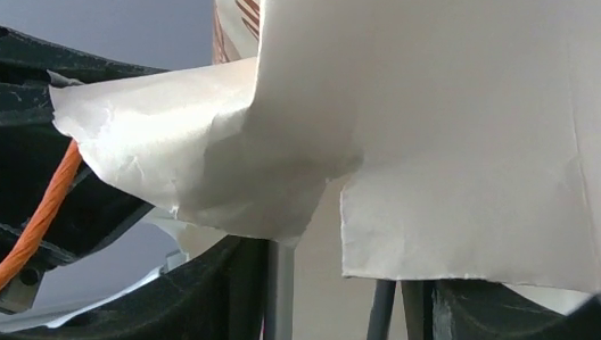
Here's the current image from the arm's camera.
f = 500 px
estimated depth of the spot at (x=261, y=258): 130 millimeters.
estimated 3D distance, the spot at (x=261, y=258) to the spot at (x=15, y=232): 86 millimeters.
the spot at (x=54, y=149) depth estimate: 158 millimeters.
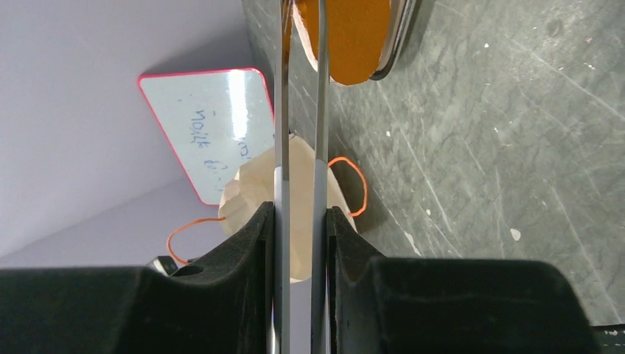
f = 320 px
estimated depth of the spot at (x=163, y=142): 884 millimeters.
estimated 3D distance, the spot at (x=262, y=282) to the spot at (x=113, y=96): 775 millimeters.
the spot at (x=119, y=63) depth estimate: 647 millimeters.
